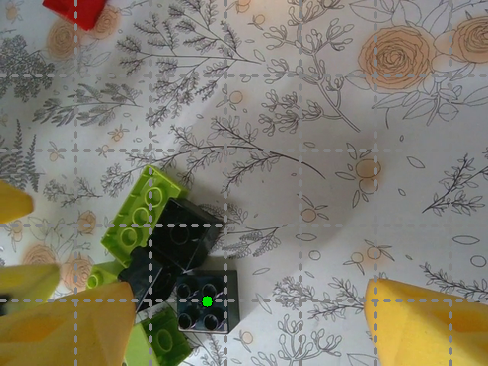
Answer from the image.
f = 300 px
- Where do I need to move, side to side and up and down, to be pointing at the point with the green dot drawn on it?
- 2.2 cm to the left; 5.9 cm down
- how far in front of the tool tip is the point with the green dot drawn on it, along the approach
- 5.3 cm
